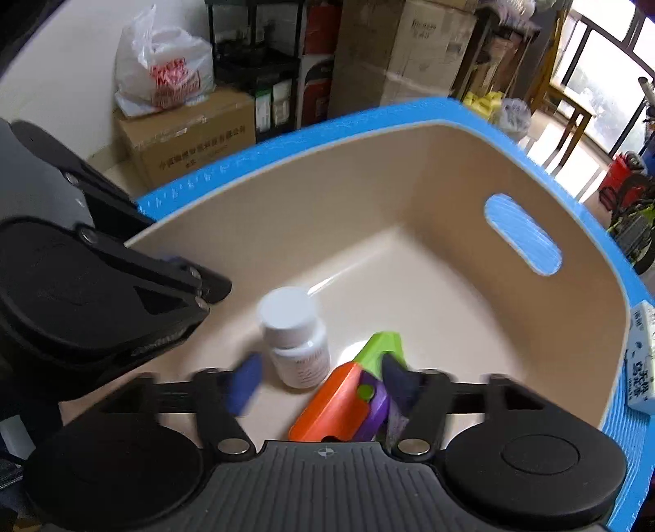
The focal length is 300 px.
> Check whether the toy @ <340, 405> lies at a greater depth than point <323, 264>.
No.
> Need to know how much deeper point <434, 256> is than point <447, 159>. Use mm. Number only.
57
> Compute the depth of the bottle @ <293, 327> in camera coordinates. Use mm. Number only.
157
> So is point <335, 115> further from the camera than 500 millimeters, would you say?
Yes.
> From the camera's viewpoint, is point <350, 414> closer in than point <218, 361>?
Yes.
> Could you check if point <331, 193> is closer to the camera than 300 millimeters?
Yes.
